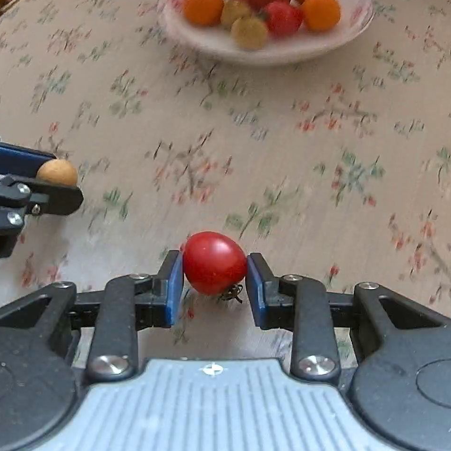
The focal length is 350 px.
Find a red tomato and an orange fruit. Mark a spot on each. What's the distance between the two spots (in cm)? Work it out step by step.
Red tomato: pixel (213, 259), depth ~ 13.3 cm
Orange fruit: pixel (202, 5), depth ~ 27.2 cm
Offset in the image plane ~ 17.7 cm
Depth offset = 27.2 - 13.3 = 13.9 cm
Distance = sqrt(offset in the image plane**2 + depth offset**2) = sqrt(17.7**2 + 13.9**2) = 22.5 cm
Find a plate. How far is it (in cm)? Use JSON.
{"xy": [357, 9], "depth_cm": 25.4}
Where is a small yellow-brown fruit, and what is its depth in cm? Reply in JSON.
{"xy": [55, 171], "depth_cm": 18.6}
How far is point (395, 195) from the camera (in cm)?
18.7
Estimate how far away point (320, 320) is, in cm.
7.4
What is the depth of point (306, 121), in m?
0.226
